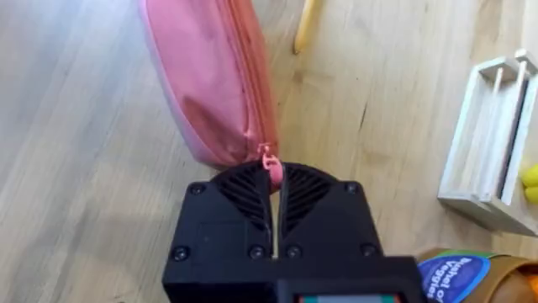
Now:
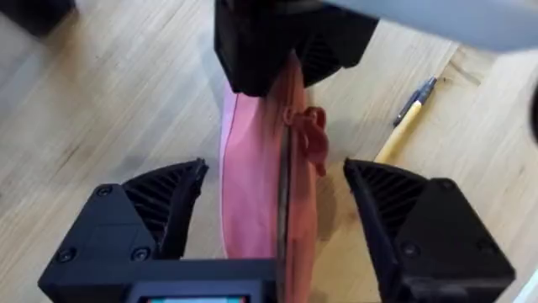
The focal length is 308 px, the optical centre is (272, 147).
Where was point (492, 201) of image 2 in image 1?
[414, 40]
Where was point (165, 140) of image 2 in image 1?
[79, 29]
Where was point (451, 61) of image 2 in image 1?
out of view
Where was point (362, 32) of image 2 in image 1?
out of view
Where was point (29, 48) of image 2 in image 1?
out of view
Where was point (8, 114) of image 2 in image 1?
out of view
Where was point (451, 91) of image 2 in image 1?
out of view
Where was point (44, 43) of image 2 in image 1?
out of view
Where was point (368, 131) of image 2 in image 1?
out of view
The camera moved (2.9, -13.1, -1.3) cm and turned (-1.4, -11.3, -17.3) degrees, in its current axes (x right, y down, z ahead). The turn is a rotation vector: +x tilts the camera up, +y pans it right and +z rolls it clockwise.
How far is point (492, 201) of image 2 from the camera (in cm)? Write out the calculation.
Match in image 1: (414, 40)
Lens distortion: small
With the camera's turn undone = (414, 40) rotated by (1.4, 11.3, 17.3) degrees = (529, 81)
Disparity in y = 81 - 201 = -120 px
Pixels from centre = 81 - 147 = -66 px
Depth = (focal length * move down - pixels from centre * move ahead) / disparity = (308 * (-13.1) - (-66) * (-1.3)) / (-120) = (-4034.8 - 85.8) / (-120) = -4120.6 / (-120) = 34.3 cm
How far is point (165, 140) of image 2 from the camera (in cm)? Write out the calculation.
Match in image 1: (79, 29)
Lens distortion: small
With the camera's turn undone = (79, 29) rotated by (1.4, 11.3, 17.3) degrees = (193, -9)
Disparity in y = -9 - 140 = -149 px
Pixels from centre = -9 - 147 = -156 px
Depth = (focal length * move down - pixels from centre * move ahead) / disparity = (308 * (-13.1) - (-156) * (-1.3)) / (-149) = (-4034.8 - 202.8) / (-149) = -4237.6 / (-149) = 28.4 cm
